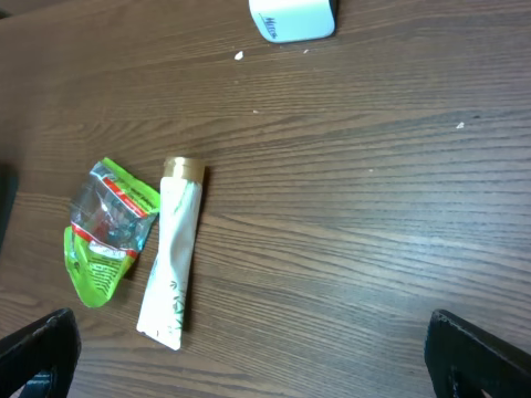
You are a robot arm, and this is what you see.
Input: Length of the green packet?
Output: 15.1 cm.
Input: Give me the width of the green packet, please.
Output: 10.0 cm.
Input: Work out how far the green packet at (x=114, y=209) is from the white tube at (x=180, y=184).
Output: 11.4 cm.
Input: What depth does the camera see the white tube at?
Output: 40.7 cm.
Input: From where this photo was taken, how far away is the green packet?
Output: 46.0 cm.
